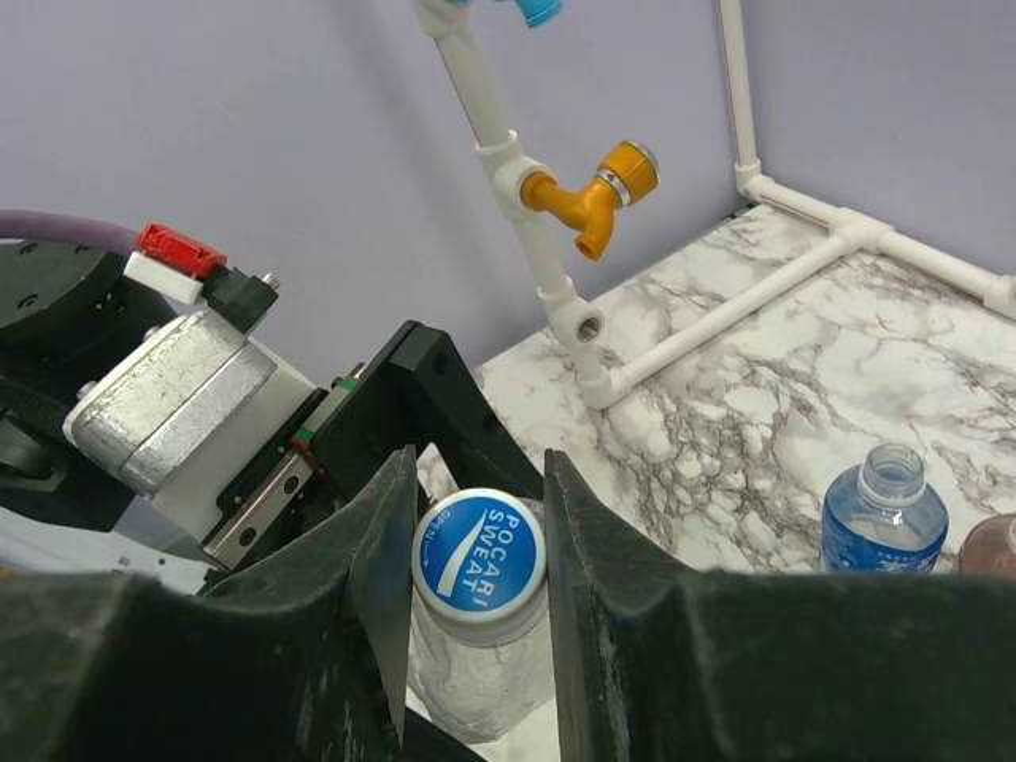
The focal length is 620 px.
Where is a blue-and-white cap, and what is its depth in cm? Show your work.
Location: (478, 543)
Edges: (477, 489), (481, 644)
Size in the image = √((481 - 477)² + (644 - 489)²) = 155 px
Actual size ≈ 3.0 cm
Distance = focal length × actual size / size in the image = 620 × 3.0 / 155 = 12.0 cm
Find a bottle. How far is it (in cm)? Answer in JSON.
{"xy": [883, 515], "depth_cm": 33.7}
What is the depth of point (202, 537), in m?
0.186
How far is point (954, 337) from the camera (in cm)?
60.1
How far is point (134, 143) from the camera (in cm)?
55.3
